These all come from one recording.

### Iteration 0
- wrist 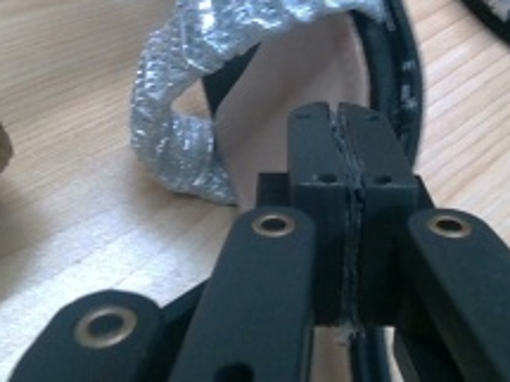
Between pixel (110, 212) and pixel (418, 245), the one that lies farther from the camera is pixel (110, 212).
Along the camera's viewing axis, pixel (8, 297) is 16.4cm out.

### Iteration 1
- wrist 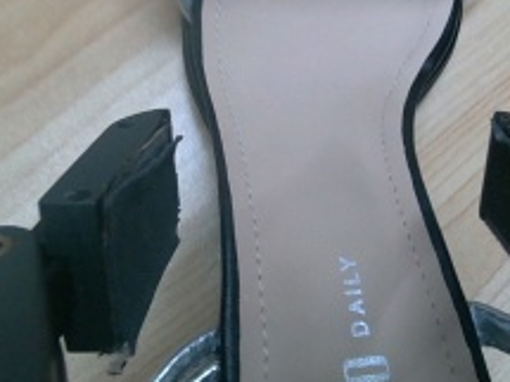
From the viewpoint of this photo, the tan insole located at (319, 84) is 13.4cm away.
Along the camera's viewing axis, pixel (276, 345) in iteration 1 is 9.8cm out.

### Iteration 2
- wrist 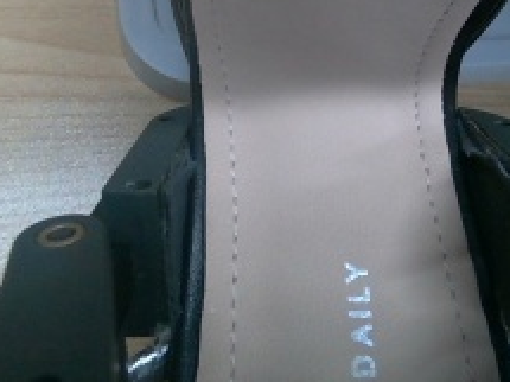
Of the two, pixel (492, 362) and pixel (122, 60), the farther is pixel (122, 60).
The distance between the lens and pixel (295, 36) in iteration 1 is 14.2cm.
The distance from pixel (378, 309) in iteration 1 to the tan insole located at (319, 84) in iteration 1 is 6.1cm.
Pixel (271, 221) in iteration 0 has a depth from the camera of 8.1cm.
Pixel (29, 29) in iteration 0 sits 20.2cm from the camera.
